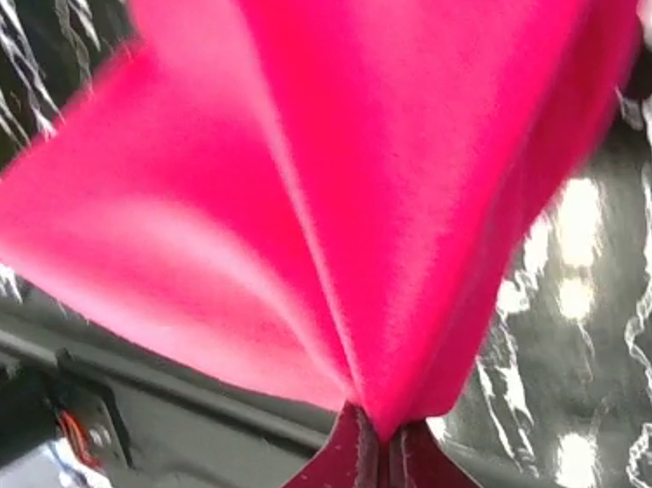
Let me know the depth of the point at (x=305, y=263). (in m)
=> Its depth is about 0.166 m.
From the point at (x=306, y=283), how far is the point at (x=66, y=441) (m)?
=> The distance is about 0.497 m.
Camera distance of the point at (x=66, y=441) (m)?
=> Roughly 0.582 m from the viewpoint.
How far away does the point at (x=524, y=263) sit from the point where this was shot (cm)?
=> Looks like 23.3 cm.
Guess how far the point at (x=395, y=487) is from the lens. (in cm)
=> I'd say 9.2 cm.
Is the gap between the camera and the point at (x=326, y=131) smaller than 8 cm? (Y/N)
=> N
